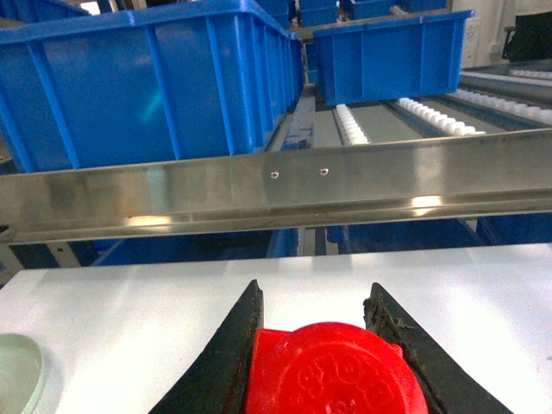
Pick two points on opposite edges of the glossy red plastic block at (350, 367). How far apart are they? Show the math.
True span ≈ 3.3 cm
Edges: (250, 367), (410, 367)
Span in the image = 410 - 250 = 160 px
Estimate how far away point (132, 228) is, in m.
0.451
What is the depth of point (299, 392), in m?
0.062
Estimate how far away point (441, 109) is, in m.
0.778
